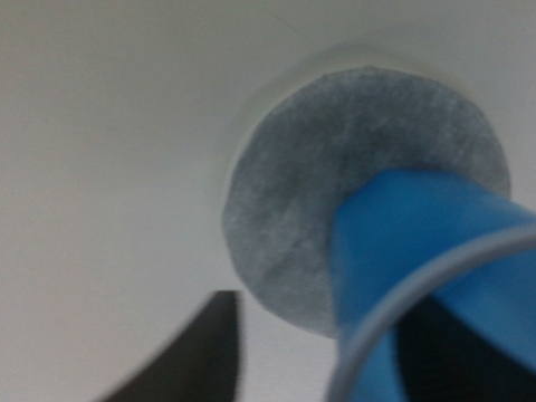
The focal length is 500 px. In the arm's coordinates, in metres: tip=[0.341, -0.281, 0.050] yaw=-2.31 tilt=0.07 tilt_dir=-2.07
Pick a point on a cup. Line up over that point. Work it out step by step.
Cup: pixel (463, 268)
Where the gripper would land: (303, 253)
Gap right in the image ≈ 0.050 m
Gap up in the image ≈ -0.009 m
Image right, in the arm's axes = (cos(yaw), sin(yaw)) = (cos(-2.31), sin(-2.31)) = (-0.674, -0.739)
Image up, in the arm's axes = (-sin(yaw), cos(yaw)) = (0.739, -0.674)
Move = gap right · image right + gap up · image up = 0.050 · (-0.674, -0.739) + (-0.009) · (0.739, -0.674) = (-0.040, -0.031) m
Target = tip + move = (0.341, -0.281) + (-0.040, -0.031) = (0.301, -0.312) m
Distance to move = √((-0.040)² + (-0.031)²) = 0.051 m
Lined up to begin with (within 0.02 m)? 0.051 ≥ 0.02, so no
